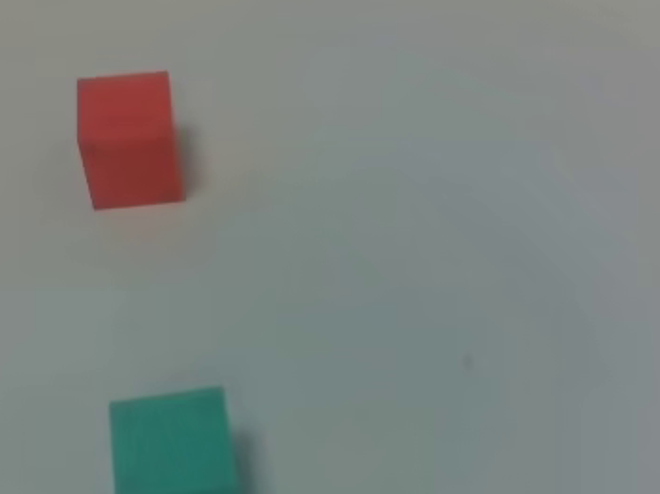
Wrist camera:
In camera coordinates, the green cube at (175, 470) has a depth of 38.0 cm.
Edge to edge, the red cube at (128, 138) spans 4.0 cm.
The green cube at (175, 470) and the red cube at (128, 138) sit about 16.6 cm from each other.
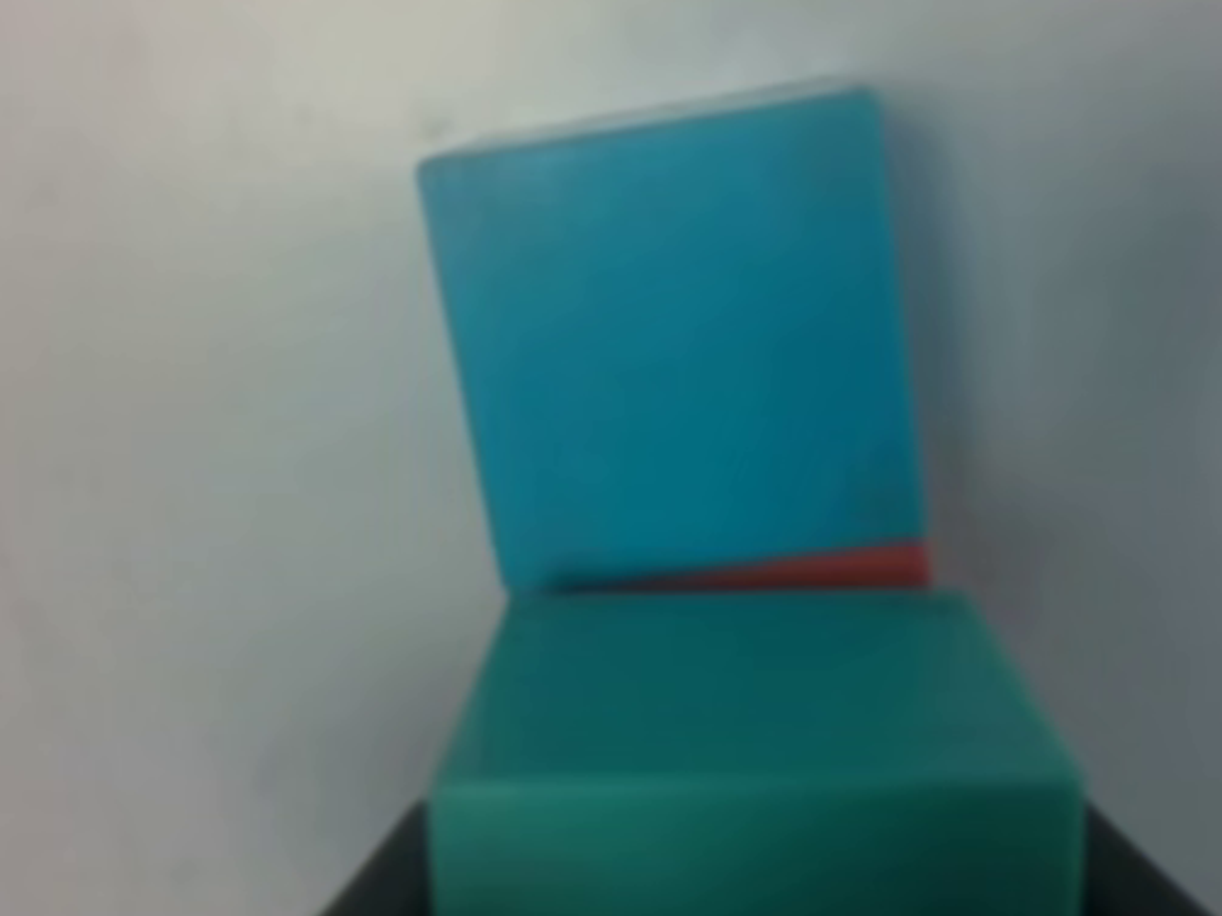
In camera coordinates, the green cube at (754, 849) has a depth of 11.4 cm.
Edge to edge, the blue cube at (671, 338) spans 4.3 cm.
The blue cube at (671, 338) and the green cube at (754, 849) sit about 5.2 cm from each other.
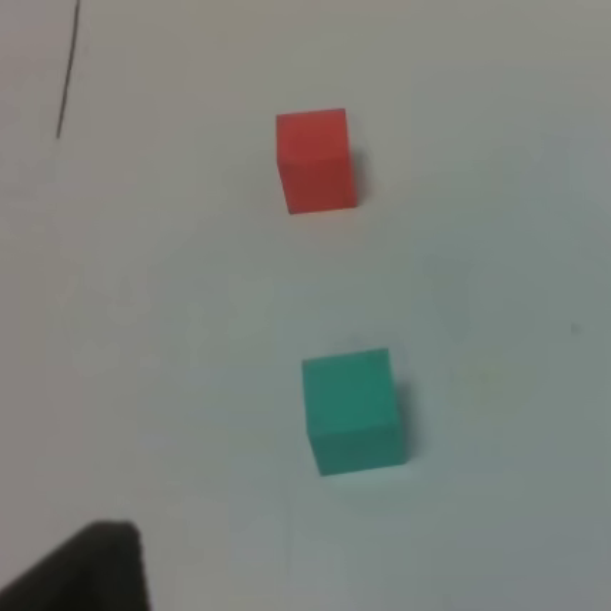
In camera coordinates, the green cube at (353, 408) has a depth of 38.1 cm.
Edge to edge, the green cube at (353, 408) spans 4.2 cm.
The green cube at (353, 408) and the red cube at (314, 159) sit about 16.5 cm from each other.
